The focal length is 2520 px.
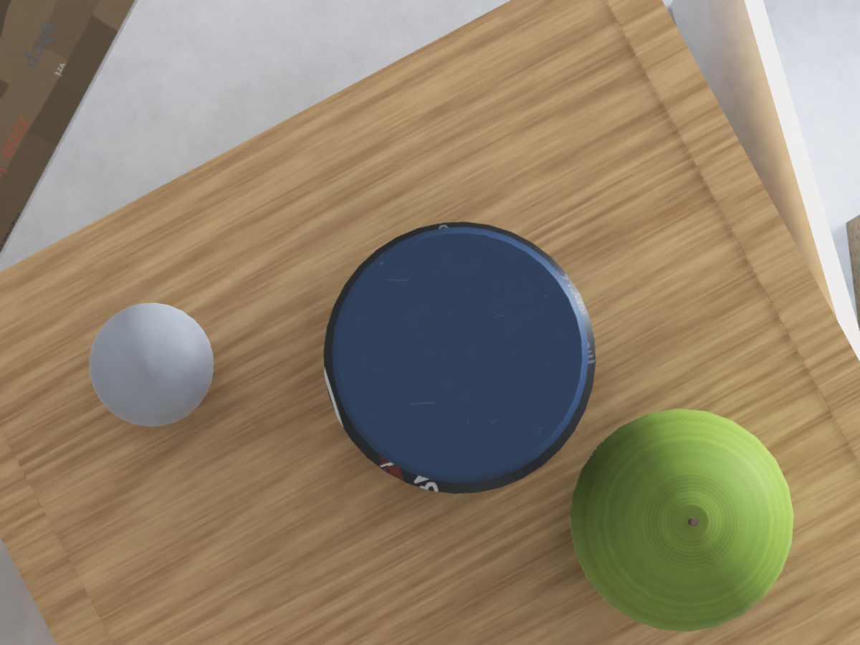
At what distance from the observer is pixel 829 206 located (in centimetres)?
130.3

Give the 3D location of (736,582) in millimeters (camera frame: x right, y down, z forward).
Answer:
(101, 85, 827)

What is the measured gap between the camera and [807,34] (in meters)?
1.31

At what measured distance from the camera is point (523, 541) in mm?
890

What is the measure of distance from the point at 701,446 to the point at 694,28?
0.47 meters

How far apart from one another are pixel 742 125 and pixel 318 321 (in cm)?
36.1

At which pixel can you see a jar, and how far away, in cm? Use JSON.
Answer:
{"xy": [459, 357], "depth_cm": 77.8}

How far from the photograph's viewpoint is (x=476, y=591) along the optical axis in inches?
34.98

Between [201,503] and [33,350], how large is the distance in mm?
81

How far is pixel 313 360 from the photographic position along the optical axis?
89.3 cm

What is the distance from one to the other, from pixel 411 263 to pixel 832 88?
1.898 feet

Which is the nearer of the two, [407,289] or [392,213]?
[407,289]

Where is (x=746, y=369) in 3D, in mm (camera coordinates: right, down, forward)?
(112, 17, 893)

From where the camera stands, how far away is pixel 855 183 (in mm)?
1304

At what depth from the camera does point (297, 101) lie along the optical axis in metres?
1.31

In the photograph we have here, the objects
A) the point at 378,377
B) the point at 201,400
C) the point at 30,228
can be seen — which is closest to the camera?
the point at 378,377

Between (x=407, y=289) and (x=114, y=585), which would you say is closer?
(x=407, y=289)

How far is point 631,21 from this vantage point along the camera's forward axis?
2.953 feet
